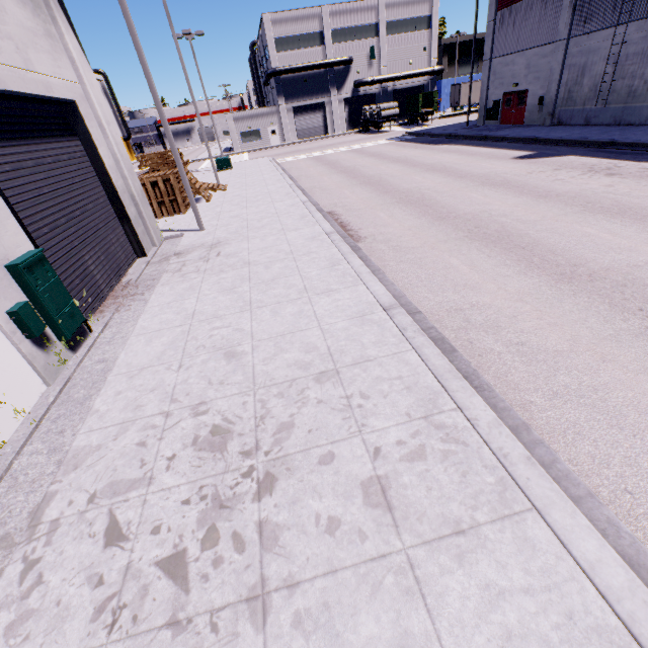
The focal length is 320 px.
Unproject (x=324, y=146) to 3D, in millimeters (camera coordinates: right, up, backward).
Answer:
(61, 21303, -38844)

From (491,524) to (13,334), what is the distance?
7050 millimetres

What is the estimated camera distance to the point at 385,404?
13.7ft

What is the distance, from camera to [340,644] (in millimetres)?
2375

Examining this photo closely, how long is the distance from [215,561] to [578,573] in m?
3.01

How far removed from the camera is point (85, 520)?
136 inches

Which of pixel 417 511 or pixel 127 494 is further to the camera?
pixel 127 494

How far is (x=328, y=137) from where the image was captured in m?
49.4

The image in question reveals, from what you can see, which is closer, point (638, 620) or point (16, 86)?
point (638, 620)

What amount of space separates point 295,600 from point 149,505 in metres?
1.88

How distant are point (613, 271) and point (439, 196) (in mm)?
7719

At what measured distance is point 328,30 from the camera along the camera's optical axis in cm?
4478

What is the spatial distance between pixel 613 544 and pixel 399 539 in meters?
1.82

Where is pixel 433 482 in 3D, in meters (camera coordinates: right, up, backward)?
(1.11, -1.60, -3.26)

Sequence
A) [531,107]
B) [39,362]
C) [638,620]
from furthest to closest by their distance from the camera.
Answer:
[531,107] → [39,362] → [638,620]

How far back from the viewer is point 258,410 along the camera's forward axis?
14.5 feet

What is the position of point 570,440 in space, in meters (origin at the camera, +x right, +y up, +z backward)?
(2.82, -1.34, -3.70)

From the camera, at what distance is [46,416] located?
5160 mm

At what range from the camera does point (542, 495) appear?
9.82ft

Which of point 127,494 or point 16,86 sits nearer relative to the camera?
point 127,494

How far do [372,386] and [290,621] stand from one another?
2617 mm

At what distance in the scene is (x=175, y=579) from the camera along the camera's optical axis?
2.88 meters

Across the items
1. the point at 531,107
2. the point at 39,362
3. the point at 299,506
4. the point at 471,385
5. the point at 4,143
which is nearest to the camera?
the point at 299,506
